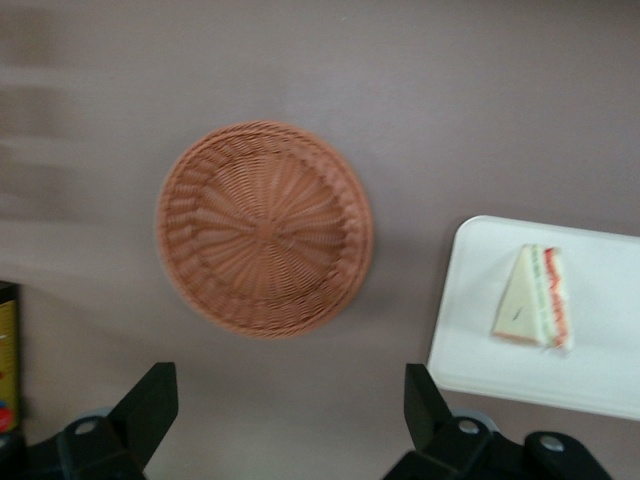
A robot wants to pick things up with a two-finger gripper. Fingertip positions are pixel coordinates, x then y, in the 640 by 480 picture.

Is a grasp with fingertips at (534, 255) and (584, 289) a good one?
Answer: No

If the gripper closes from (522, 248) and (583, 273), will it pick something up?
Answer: No

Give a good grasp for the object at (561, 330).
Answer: [[513, 339], [576, 308]]

